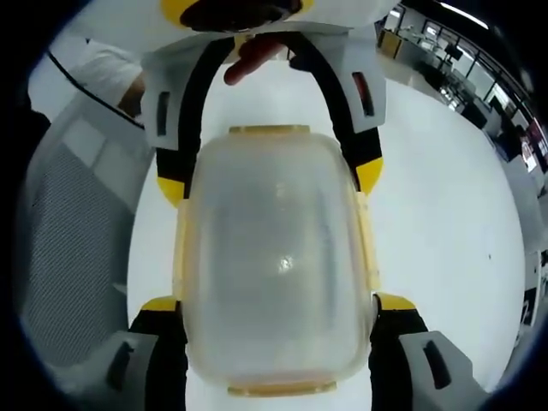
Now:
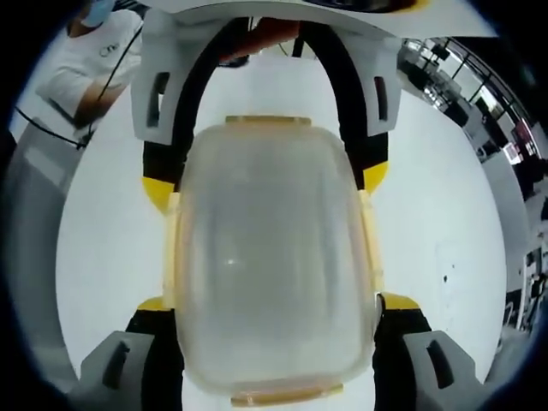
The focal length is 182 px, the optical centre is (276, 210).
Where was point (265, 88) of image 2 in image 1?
hidden
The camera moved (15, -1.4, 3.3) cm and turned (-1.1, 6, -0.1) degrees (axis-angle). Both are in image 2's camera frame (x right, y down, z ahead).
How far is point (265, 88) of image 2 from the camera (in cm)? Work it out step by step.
Match in image 1: hidden, so can't triangulate
Depth by eye ≈ 24.7 cm
